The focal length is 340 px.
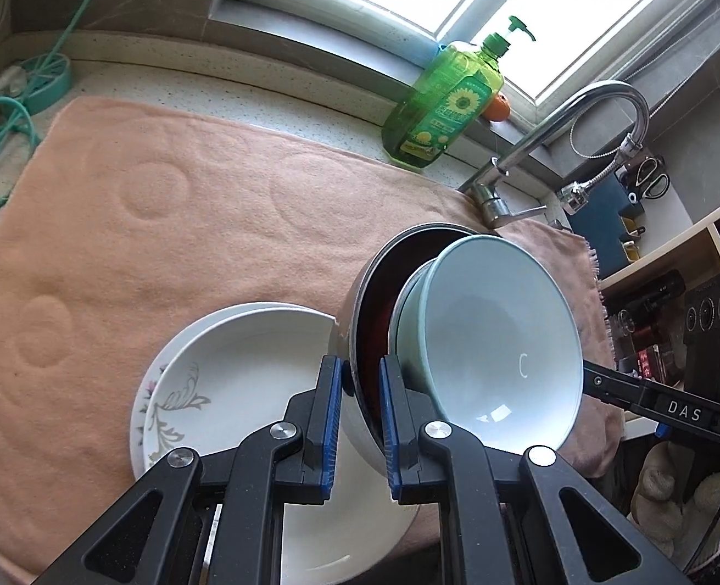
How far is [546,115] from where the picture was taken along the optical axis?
68.4 centimetres

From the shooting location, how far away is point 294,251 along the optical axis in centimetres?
29.3

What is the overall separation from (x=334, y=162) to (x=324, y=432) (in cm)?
34.7

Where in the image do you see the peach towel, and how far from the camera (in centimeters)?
(148, 199), 23.9 centimeters

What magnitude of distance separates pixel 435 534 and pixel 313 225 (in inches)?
12.47

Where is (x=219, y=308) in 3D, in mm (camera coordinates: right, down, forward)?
(-106, 13, 239)

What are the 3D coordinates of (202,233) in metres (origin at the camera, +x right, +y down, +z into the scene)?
(-0.131, -0.048, 0.255)

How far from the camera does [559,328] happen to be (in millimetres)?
168

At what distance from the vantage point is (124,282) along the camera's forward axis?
0.207 meters

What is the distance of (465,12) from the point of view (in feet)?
1.390

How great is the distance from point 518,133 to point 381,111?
36.1cm

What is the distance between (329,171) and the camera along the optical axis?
360 mm

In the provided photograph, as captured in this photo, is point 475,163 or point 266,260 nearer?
point 266,260

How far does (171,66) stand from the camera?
13.45 inches

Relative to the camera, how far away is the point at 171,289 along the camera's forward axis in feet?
0.738

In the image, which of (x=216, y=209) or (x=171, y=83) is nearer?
(x=216, y=209)

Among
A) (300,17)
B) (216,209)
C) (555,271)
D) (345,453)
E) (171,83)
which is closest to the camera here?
(345,453)

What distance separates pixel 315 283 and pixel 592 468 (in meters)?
0.561
